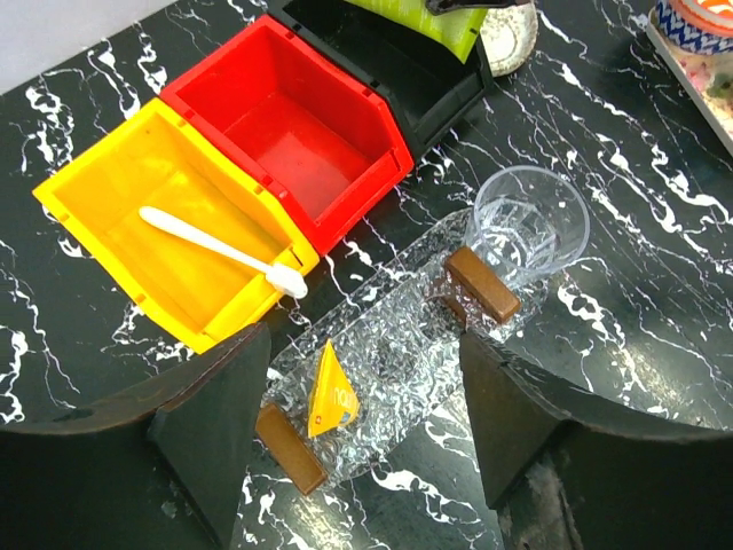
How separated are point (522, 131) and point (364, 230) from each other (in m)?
0.195

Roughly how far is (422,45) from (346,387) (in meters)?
0.356

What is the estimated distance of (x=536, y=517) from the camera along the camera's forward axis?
0.270 feet

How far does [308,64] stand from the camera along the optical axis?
1.250 ft

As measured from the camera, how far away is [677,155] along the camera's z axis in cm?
44.5

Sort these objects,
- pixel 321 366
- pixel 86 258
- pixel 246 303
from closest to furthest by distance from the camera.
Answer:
pixel 321 366 < pixel 246 303 < pixel 86 258

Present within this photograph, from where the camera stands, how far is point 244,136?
0.437m

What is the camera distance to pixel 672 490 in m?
0.051

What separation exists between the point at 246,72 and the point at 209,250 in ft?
0.543

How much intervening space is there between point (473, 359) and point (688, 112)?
1.609 ft

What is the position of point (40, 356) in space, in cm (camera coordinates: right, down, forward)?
(-27.3, 6.5, 36.8)

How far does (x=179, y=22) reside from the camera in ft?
1.577

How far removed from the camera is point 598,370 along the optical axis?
0.378 m

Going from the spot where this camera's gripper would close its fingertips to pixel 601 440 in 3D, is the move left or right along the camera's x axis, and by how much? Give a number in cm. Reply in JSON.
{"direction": "right", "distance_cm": 3.4}

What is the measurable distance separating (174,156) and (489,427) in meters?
0.383

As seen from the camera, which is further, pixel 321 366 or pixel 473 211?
pixel 473 211

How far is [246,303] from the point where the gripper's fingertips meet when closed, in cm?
21.5

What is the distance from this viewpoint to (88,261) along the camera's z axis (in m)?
0.395

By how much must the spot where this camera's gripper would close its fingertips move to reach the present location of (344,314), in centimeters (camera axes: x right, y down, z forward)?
(-1.9, 1.1, 23.7)

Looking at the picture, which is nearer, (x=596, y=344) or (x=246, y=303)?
(x=246, y=303)

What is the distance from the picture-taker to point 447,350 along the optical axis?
30.8cm

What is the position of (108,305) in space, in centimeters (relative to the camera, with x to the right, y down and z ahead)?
(-22.5, 2.3, 38.4)

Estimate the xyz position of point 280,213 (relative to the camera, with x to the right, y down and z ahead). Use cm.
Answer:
(-6.6, -4.9, 33.7)

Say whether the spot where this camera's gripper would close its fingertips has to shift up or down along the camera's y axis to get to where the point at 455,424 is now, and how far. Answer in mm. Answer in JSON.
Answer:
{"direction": "down", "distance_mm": 99}

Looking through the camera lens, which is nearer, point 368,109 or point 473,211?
point 473,211

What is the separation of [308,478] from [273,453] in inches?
1.06

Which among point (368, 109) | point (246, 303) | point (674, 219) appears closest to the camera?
point (246, 303)
